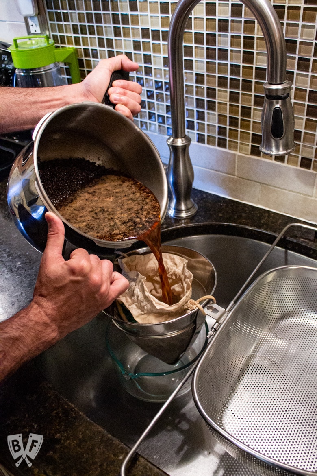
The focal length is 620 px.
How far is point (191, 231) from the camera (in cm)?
130.2
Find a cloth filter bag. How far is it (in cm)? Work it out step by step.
Pixel: (152, 288)
Edge pixels: (122, 274), (187, 301)
Size in the image = sqrt((187 - 122)^2 + (301 - 274)^2) = 70 px
Real size ≈ 12.5 cm
Depth = focal length * real size / size in the image = 620 * 12.5 / 70 = 110.7 cm
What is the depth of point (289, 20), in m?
1.084
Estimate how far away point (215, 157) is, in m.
1.337
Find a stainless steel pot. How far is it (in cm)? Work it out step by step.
Pixel: (87, 143)
Edge pixels: (13, 215), (140, 129)
Size in the image = sqrt((140 - 13)^2 + (215 - 129)^2) = 153 px
Real size ≈ 25.8 cm
Depth = focal length * real size / size in the image = 620 * 25.8 / 153 = 104.5 cm
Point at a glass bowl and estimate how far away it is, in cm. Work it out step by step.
Pixel: (150, 367)
Edge pixels: (113, 361), (187, 371)
Size in the image = sqrt((187 - 113)^2 + (371 - 361)^2) = 75 px
Real size ≈ 14.0 cm
Depth = focal length * real size / size in the image = 620 * 14.0 / 75 = 115.7 cm
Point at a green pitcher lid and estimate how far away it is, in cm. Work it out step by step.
Pixel: (33, 51)
Edge pixels: (11, 53), (55, 49)
Size in the image = sqrt((55 - 11)^2 + (53 - 49)^2) = 44 px
Real size ≈ 10.0 cm
Depth = focal length * real size / size in the image = 620 * 10.0 / 44 = 140.9 cm
